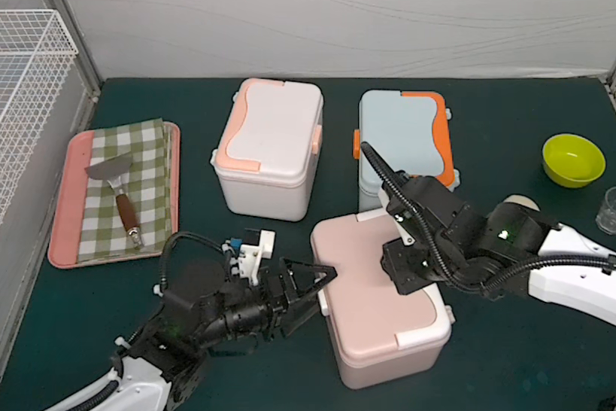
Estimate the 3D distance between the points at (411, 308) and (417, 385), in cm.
16.2
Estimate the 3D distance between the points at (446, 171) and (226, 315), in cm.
41.2
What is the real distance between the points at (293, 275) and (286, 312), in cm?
4.6
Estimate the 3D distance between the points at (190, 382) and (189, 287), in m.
0.11
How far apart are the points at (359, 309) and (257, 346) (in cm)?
14.5
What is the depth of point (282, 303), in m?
0.69
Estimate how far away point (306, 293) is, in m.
0.70
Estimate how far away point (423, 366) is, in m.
0.83
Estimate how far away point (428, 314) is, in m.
0.75
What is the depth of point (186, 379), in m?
0.63
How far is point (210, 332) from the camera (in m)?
0.68
